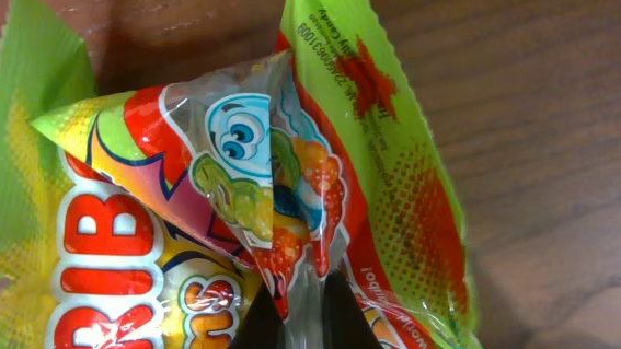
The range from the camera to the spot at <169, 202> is 77 millimeters.
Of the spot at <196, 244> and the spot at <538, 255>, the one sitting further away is the spot at <538, 255>.
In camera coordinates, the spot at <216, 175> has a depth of 72 millimeters.
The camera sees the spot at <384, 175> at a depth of 92 millimeters.
